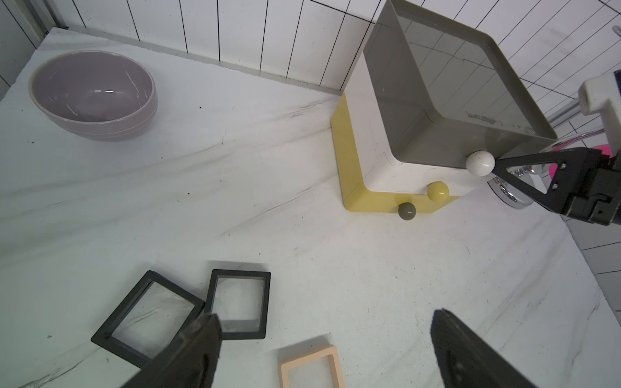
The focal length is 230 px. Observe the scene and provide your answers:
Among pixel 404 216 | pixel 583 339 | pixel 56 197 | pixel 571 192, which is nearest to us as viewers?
pixel 571 192

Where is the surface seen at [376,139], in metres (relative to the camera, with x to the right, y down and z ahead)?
(0.088, -0.067, 0.303)

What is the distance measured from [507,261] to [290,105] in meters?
0.529

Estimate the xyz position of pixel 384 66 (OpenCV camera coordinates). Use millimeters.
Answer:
(96, -155, 293)

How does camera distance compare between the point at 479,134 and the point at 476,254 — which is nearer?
the point at 479,134

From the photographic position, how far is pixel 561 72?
52.1 centimetres

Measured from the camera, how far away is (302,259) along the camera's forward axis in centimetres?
33.3

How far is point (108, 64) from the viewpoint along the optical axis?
0.307 metres

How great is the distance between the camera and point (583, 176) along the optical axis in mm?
200

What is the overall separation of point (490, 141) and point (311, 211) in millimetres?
244

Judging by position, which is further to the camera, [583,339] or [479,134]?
[583,339]

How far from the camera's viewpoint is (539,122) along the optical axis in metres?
0.279

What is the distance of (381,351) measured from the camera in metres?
0.315

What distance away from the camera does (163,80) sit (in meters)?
0.384

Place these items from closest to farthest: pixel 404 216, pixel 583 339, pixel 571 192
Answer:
pixel 571 192, pixel 404 216, pixel 583 339

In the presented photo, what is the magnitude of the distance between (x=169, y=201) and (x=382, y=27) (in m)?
0.354

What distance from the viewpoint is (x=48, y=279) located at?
0.245 m

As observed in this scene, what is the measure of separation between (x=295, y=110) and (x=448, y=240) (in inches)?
14.76

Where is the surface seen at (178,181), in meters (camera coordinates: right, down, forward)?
(-0.180, -0.016, 0.324)

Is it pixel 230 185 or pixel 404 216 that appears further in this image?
pixel 404 216

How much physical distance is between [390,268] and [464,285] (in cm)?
15.5

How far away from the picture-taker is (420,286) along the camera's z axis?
1.228 feet

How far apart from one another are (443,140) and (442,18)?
19.0 cm
